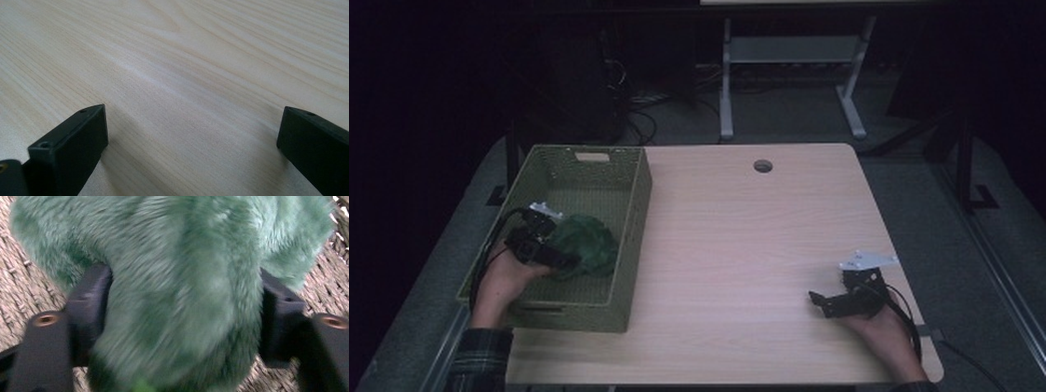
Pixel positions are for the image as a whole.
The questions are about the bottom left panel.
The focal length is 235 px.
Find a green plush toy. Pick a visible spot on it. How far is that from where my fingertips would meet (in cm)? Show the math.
Where the fingertips would meet: pixel (172, 278), depth ≈ 11.4 cm
Green plush toy: pixel (178, 241), depth ≈ 8.4 cm
Ahead = object depth - fingertip depth = 8.4 - 11.4 = -3.0 cm
Right of the fingertips ≈ -0.1 cm
Down from the fingertips ≈ -1.5 cm
Straight-line distance = √(ahead² + right² + down²) = √((-3.0)² + (-0.1)² + (-1.5)²) = 3.4 cm
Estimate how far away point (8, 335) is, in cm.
15.0
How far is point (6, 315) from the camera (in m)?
0.15
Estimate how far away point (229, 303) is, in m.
0.08
